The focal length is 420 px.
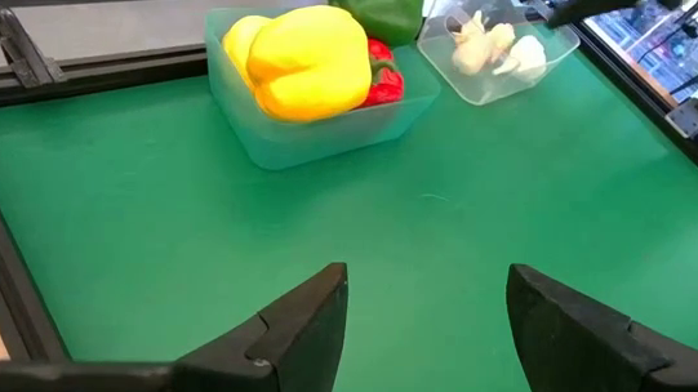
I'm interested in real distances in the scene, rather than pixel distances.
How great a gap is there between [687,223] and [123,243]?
0.680 meters

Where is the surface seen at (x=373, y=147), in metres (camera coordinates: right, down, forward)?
(0.025, -0.048, 0.416)

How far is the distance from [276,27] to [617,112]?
2.025 feet

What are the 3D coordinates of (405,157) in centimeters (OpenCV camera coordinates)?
(5.9, -3.9, 42.6)

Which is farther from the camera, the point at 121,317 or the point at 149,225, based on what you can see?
the point at 149,225

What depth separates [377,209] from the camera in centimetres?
37.5

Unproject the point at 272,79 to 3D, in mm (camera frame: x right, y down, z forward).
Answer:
(-48, -74, 272)

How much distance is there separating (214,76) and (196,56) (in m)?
0.046

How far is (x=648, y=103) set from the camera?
0.700m

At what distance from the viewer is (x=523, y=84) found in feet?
1.834

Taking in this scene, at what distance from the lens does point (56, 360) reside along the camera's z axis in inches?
9.09

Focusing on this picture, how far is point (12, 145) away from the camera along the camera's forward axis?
301 millimetres

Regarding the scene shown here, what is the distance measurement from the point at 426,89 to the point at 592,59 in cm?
52.1

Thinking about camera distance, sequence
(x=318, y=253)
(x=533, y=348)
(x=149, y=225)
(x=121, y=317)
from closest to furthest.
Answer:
(x=533, y=348) < (x=121, y=317) < (x=149, y=225) < (x=318, y=253)

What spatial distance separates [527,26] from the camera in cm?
60.7

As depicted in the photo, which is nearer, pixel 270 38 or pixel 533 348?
pixel 533 348

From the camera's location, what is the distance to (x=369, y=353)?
298 mm

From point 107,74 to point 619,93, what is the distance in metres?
0.752

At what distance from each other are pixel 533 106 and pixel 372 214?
1.115ft

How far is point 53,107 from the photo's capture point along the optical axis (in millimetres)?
326

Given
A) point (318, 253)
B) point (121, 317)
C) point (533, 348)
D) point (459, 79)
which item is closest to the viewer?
point (533, 348)

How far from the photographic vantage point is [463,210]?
1.348 ft

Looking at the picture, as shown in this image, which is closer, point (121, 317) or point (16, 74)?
point (121, 317)
